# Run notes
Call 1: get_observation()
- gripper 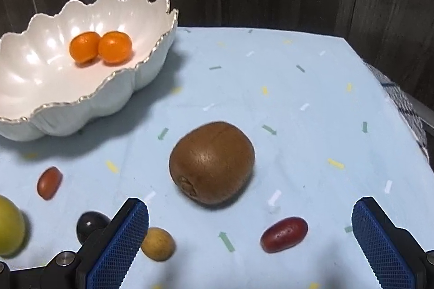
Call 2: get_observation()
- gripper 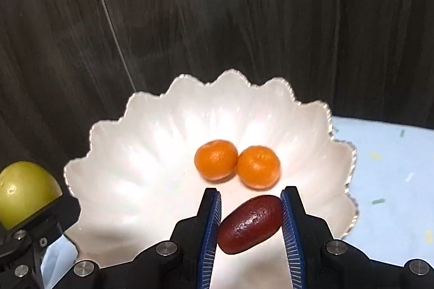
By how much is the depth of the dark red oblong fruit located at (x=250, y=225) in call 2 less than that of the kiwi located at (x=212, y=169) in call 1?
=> 2.8 in
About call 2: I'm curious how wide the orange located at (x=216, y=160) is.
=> approximately 1.8 in
